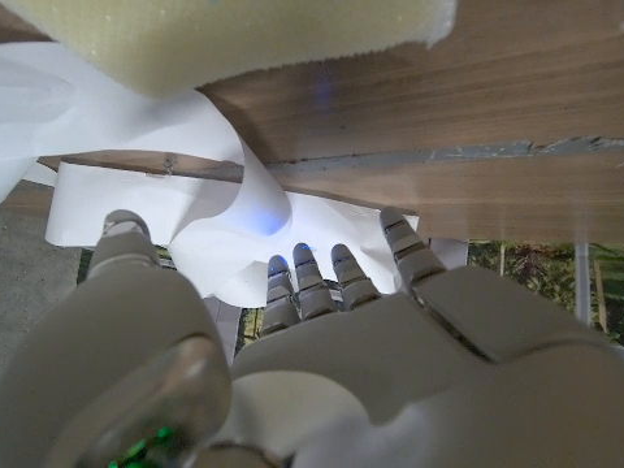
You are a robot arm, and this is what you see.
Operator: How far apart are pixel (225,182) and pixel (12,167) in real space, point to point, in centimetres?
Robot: around 14 cm
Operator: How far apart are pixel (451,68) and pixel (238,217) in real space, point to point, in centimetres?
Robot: around 13 cm
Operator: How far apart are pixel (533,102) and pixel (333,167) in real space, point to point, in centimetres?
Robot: around 11 cm
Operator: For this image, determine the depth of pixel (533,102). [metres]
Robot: around 0.13 m
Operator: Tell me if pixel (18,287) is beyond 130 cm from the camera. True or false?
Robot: false
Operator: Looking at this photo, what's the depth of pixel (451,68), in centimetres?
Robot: around 12 cm
